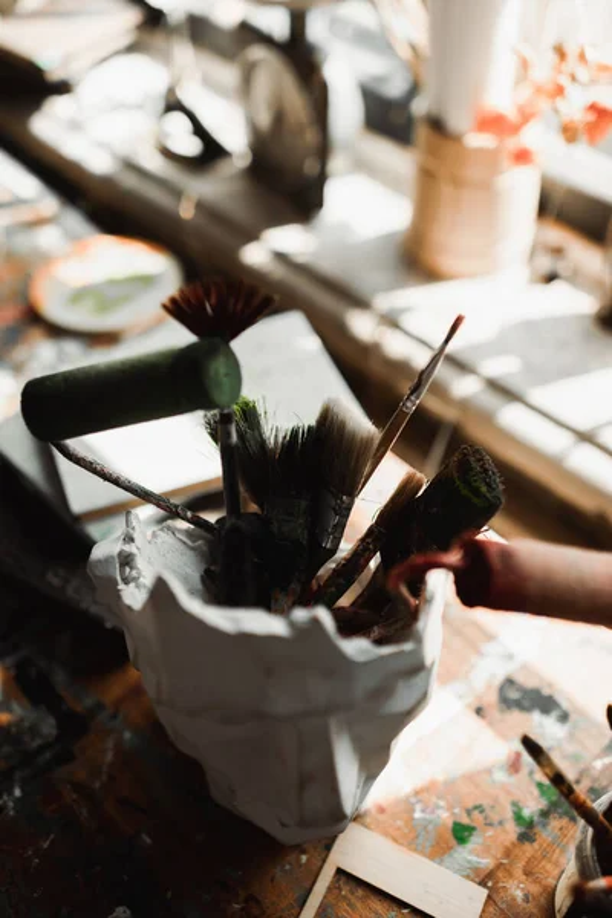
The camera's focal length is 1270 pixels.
Judging by eye, the surface at <208, 23> is 66.9 inches from the camera.
Judging by eye, the ceramic plate near <104, 285> is 49.5 inches from the camera.
Judging by eye, the stucco head-shaped vase near <263, 684> is 23.7 inches from the camera.
Judging by eye, the wooden vase near <470, 205> is 45.6 inches from the camera.
